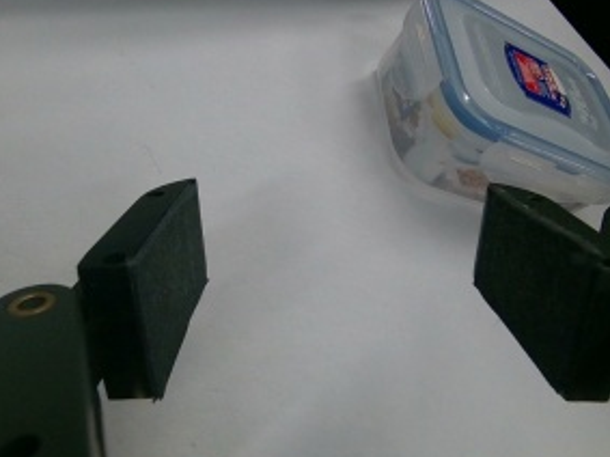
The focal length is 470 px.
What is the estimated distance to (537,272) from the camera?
88mm

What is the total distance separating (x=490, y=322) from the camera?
0.197 m

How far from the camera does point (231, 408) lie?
13.0 centimetres

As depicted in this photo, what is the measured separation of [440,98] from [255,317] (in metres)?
0.115

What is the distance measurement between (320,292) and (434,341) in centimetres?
5.0

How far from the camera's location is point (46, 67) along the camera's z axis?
0.155m

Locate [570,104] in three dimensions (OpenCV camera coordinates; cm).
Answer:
(12.7, -5.9, 22.1)

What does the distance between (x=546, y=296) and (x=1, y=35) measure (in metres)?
0.177

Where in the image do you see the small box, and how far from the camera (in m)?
[507,102], 0.192 m

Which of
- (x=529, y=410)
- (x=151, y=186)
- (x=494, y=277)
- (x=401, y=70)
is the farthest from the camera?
(x=401, y=70)

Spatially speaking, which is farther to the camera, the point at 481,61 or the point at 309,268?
the point at 481,61

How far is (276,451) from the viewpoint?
0.130 metres

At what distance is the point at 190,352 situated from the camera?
0.435ft

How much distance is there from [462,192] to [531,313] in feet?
0.470

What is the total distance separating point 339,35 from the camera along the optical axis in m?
0.250

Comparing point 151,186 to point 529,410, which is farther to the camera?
point 529,410

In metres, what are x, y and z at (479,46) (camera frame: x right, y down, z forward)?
(0.077, -0.080, 0.205)

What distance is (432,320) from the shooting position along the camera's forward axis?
18.3 centimetres
